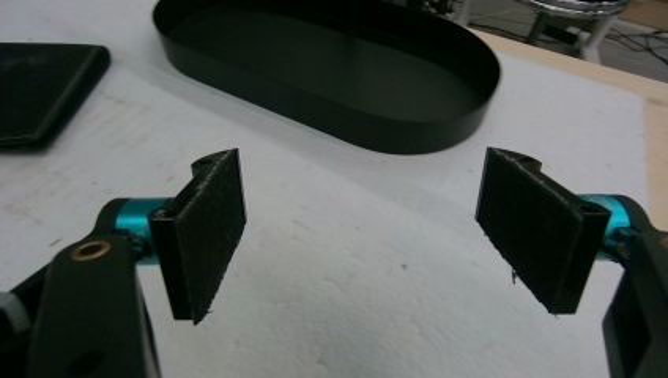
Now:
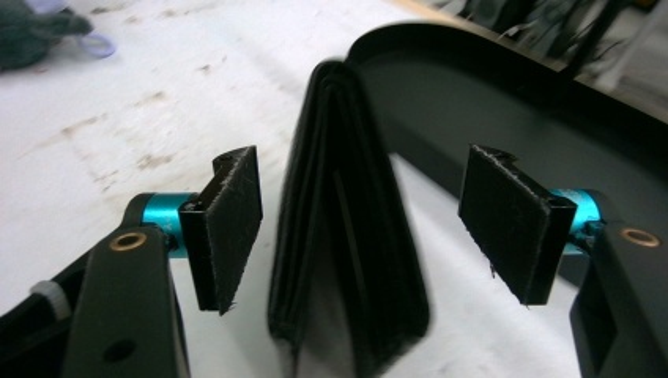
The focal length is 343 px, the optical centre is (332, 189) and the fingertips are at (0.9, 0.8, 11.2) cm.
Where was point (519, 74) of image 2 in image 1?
[322, 5]
